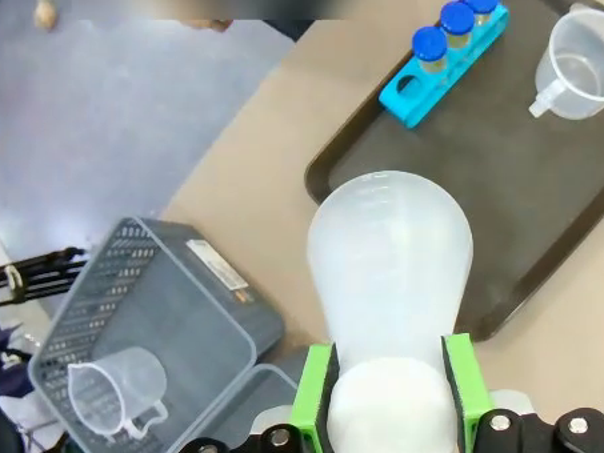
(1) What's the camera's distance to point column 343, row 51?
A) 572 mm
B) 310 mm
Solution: A)
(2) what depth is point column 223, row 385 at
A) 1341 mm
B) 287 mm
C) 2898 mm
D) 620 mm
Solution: D)
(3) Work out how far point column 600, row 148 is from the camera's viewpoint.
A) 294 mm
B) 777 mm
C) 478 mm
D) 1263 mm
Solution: C)
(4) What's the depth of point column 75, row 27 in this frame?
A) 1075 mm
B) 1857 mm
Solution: B)
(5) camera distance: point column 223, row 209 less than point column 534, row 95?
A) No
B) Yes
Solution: A)
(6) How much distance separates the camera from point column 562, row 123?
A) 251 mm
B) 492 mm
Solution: B)
